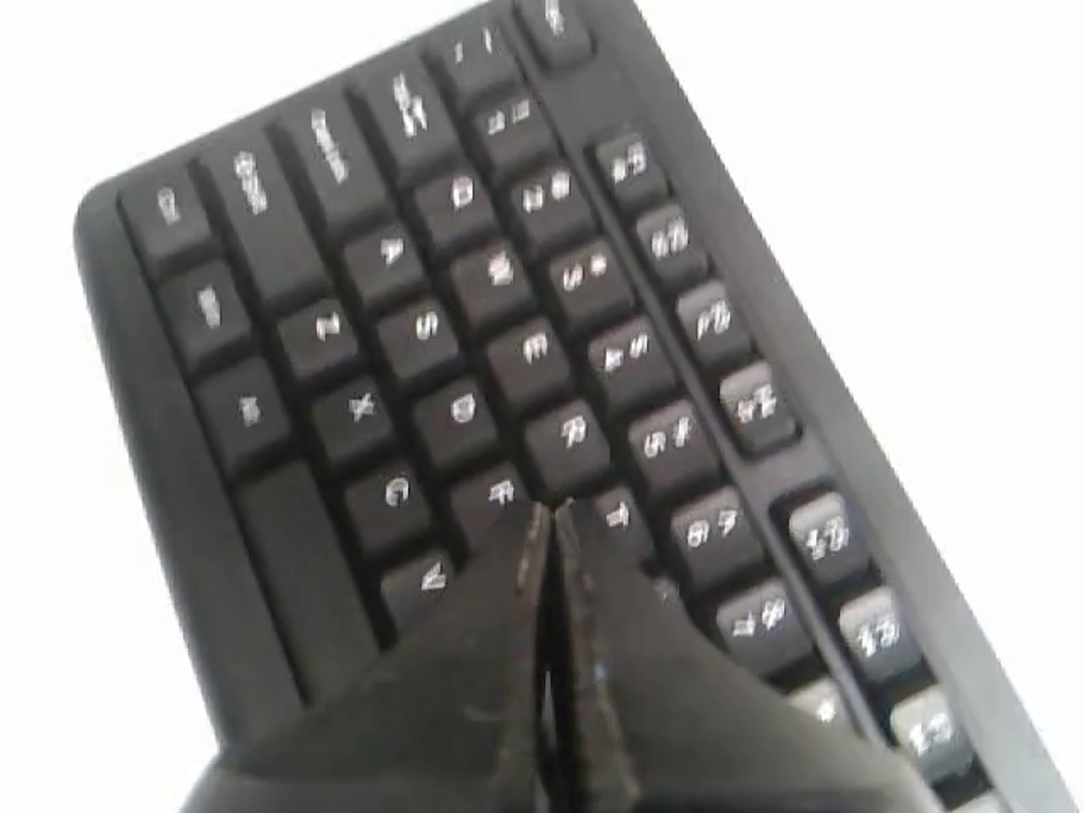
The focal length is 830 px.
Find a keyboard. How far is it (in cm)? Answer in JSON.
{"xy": [468, 280], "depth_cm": 17.7}
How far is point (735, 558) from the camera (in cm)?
16.3
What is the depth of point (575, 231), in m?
0.179
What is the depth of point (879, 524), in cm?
16.5
